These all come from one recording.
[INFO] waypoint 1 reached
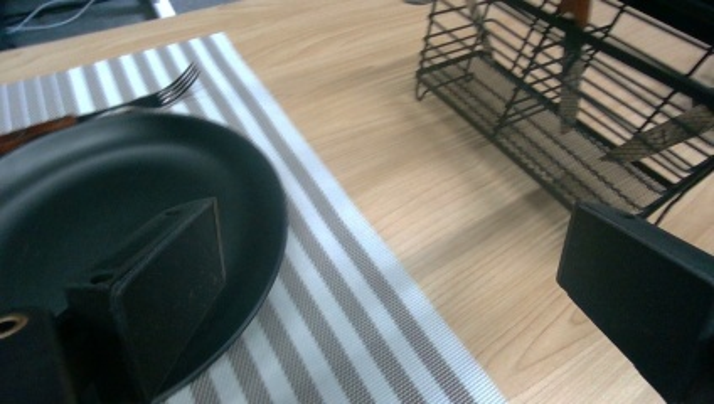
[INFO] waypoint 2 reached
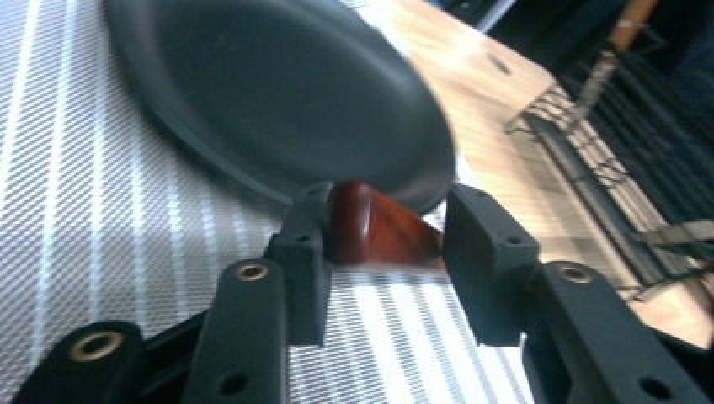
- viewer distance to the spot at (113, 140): 14.6 cm
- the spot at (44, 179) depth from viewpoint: 12.5 cm
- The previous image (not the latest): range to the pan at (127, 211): 24.3 cm
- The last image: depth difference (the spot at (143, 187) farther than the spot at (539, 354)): 7.3 cm
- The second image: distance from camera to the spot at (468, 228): 8.8 cm
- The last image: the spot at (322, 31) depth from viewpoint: 26.9 cm
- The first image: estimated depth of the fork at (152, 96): 32.0 cm
